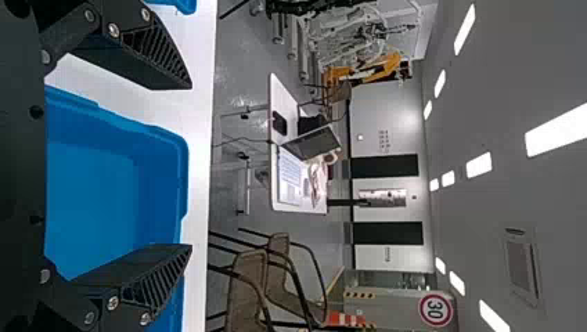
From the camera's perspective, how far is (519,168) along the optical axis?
3396 mm

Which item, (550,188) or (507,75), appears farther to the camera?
(507,75)

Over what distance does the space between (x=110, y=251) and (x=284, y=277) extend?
1852mm

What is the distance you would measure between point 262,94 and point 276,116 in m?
1.89

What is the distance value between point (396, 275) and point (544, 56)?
18.840 ft

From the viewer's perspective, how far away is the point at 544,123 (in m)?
2.93

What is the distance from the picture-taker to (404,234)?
23.632ft

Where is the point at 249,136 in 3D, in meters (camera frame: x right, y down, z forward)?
(-0.430, -0.258, 2.717)

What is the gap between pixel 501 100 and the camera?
3.75 m

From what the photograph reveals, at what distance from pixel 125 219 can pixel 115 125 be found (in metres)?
0.16

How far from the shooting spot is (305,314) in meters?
1.67

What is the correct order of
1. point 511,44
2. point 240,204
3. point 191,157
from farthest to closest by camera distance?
1. point 511,44
2. point 240,204
3. point 191,157

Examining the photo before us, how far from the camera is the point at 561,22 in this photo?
2663mm

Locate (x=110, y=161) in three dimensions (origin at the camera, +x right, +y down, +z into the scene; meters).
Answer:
(-0.261, -0.005, 0.416)

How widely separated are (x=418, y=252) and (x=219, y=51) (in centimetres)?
666.0

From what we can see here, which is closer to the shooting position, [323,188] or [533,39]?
[323,188]

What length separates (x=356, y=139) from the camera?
23.694ft

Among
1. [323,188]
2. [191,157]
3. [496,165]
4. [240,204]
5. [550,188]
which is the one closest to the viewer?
[191,157]

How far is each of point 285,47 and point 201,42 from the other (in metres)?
3.51

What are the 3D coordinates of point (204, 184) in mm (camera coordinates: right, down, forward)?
(-201, 43, 645)

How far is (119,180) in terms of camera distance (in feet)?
1.41

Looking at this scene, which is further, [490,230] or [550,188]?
[490,230]

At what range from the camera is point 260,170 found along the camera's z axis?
1673 mm
